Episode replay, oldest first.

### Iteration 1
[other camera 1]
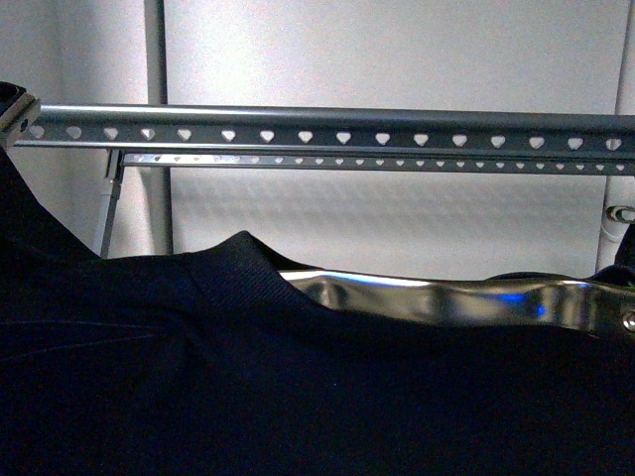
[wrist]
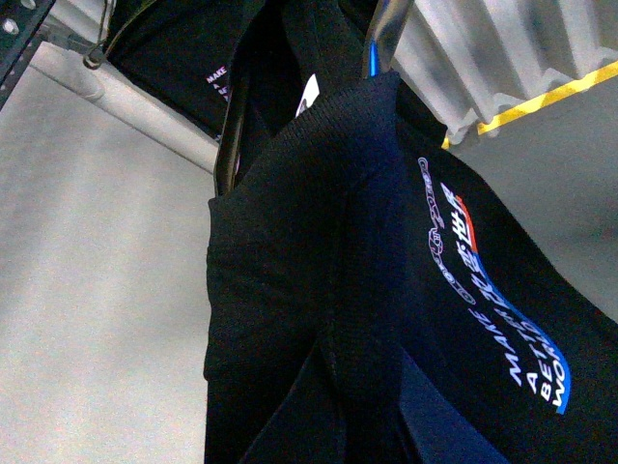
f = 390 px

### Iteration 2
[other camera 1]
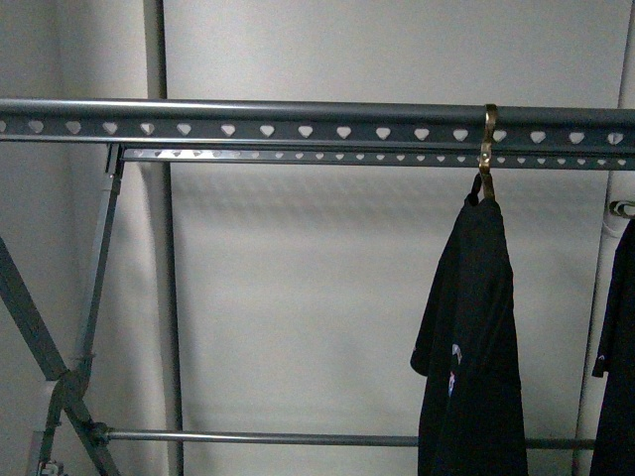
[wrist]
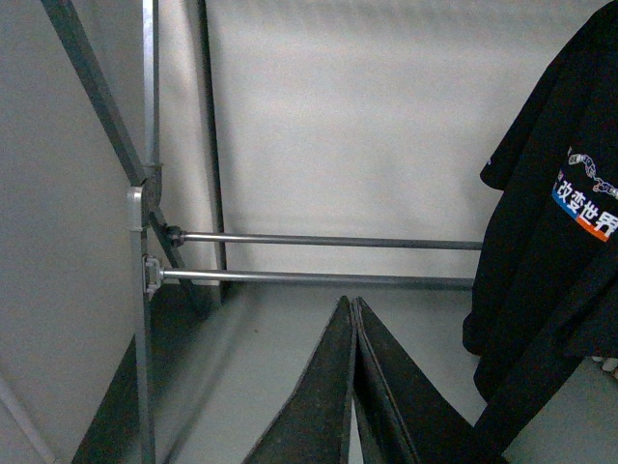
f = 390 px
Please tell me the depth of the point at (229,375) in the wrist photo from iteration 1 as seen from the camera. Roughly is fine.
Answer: about 5 inches
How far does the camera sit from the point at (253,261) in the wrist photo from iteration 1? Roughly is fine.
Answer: about 5 inches
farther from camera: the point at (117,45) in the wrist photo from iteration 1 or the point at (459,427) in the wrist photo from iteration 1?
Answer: the point at (117,45) in the wrist photo from iteration 1
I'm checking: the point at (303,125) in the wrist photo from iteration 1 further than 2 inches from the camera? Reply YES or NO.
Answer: YES
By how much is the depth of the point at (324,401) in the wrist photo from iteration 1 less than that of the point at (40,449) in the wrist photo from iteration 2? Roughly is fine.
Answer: 31 inches
